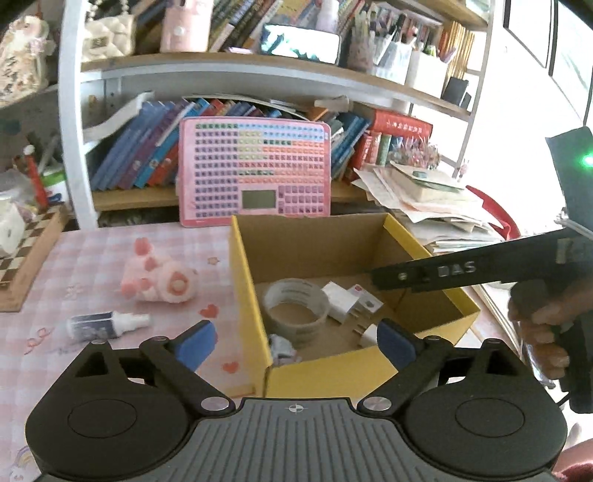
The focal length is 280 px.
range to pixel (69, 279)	13.4 inches
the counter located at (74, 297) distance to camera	12.5 inches
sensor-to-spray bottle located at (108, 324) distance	10.6 inches
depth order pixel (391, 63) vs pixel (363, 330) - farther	pixel (391, 63)
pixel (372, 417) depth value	2.2 inches
